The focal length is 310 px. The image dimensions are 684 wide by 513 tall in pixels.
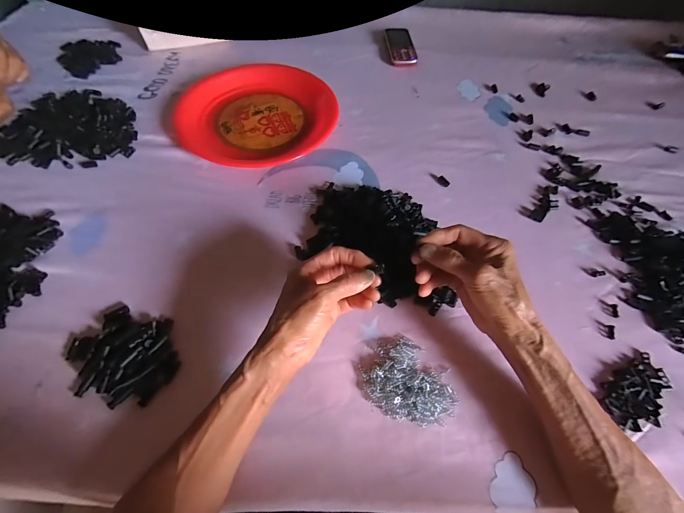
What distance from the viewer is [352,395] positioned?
32.4 cm

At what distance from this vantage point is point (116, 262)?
393mm

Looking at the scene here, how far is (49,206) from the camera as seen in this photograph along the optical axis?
43.9 centimetres

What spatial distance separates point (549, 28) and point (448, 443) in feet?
2.830

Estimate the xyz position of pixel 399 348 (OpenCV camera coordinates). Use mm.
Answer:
(63, 101, 339)

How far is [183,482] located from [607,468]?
344mm

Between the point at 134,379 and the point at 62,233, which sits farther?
the point at 62,233

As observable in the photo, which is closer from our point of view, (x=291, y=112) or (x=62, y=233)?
(x=62, y=233)

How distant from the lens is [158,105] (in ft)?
1.820

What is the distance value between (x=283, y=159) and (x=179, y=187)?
0.160m

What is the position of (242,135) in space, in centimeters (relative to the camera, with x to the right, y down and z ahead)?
(-16.4, -19.9, 51.0)

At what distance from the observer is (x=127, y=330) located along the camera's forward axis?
1.107 feet

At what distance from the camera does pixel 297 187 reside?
0.460m

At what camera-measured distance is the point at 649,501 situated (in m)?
0.244

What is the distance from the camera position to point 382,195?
0.424 metres

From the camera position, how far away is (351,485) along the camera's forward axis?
0.291 m

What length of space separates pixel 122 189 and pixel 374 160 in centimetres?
38.3

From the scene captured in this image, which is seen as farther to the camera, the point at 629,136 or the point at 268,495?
the point at 629,136

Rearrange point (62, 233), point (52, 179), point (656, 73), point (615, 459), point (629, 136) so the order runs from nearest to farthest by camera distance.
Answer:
1. point (615, 459)
2. point (62, 233)
3. point (52, 179)
4. point (629, 136)
5. point (656, 73)

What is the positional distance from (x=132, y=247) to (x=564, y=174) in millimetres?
633

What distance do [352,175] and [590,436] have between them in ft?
1.316

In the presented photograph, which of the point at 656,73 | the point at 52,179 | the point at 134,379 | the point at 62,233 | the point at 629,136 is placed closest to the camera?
the point at 134,379

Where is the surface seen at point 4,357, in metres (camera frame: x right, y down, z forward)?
(-0.362, 0.108, 0.332)
